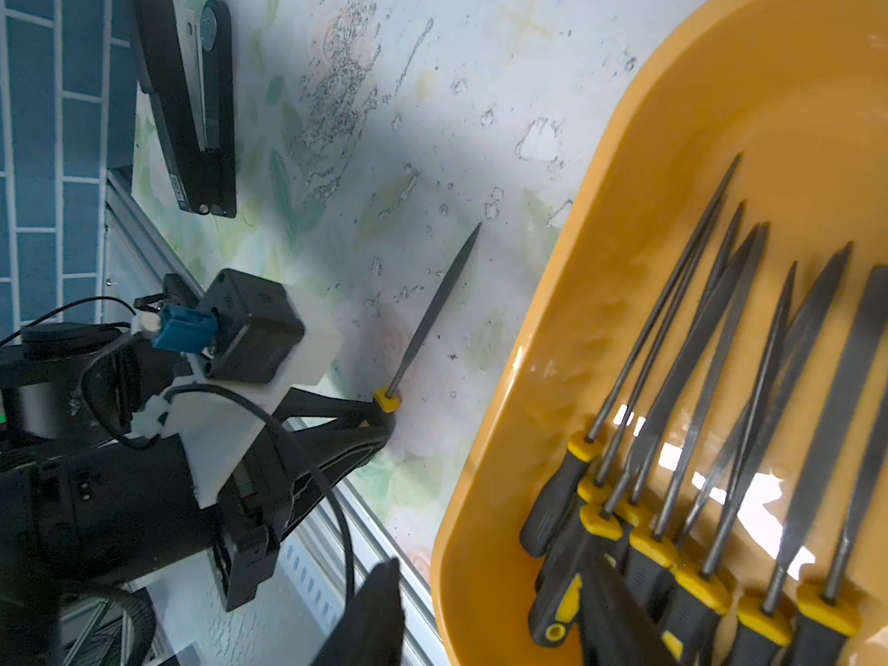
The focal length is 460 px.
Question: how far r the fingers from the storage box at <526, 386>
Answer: 7.0 cm.

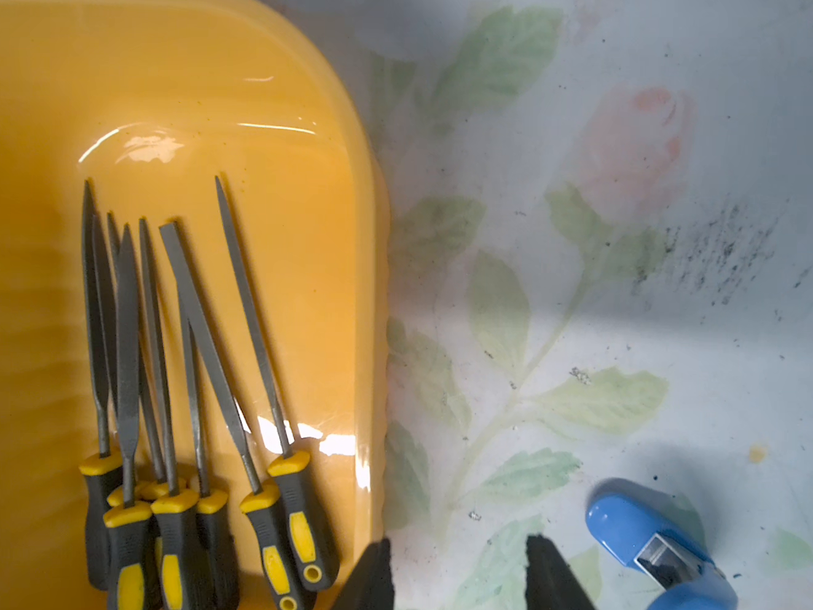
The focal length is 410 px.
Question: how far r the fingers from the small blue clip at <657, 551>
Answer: 12.6 cm.

